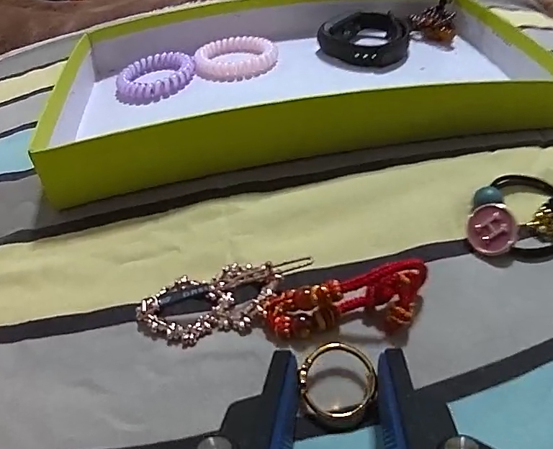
Operator: What's the depth of the spot at pixel <109, 177> in this frame? Roughly is fine.
Robot: 182 millimetres.
Operator: From where this photo was taken, how far away is the spot at pixel <438, 275>? Roughly is fine.
Robot: 150 millimetres.
Operator: what is distance between the spot at pixel <78, 142> and the spot at pixel <451, 321>
Roughly is fine.
Robot: 157 millimetres.
Operator: is the spot at pixel <451, 321> nearer to camera compared to the spot at pixel <351, 180>
Reply YES or NO.
Robot: YES.
Operator: What is the direct line distance between the spot at pixel <438, 275> and the spot at pixel <344, 99>? Roughly is fine.
Robot: 82 millimetres.
Operator: Say which is more distant from the camera: the spot at pixel <344, 99> or the spot at pixel <441, 339>.
Robot: The spot at pixel <344, 99>.
Operator: The spot at pixel <78, 142>: more than 110 millimetres from the lens or not? Reply YES or NO.
Robot: YES.
